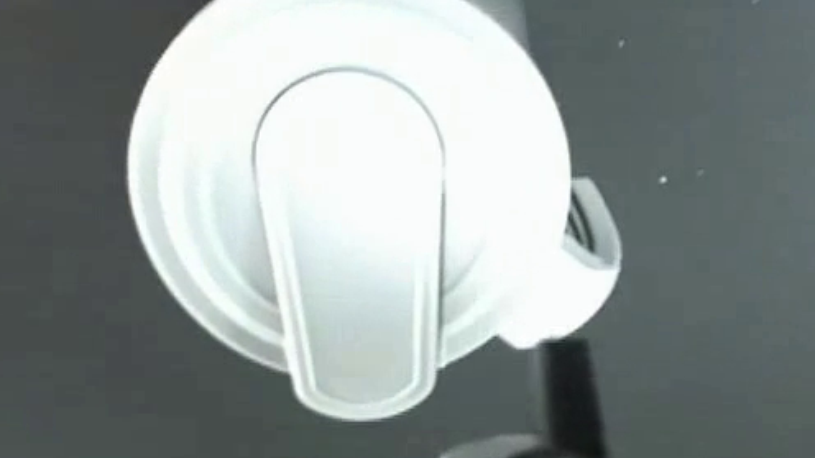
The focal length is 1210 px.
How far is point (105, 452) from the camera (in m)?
0.53
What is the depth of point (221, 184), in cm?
23.6
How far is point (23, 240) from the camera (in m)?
0.49
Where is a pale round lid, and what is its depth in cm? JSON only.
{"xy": [349, 164], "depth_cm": 23.3}
